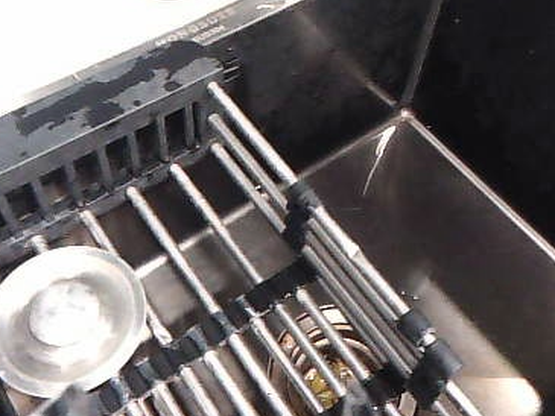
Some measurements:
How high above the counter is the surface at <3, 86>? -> 0.000 m
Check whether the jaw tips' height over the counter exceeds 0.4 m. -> no
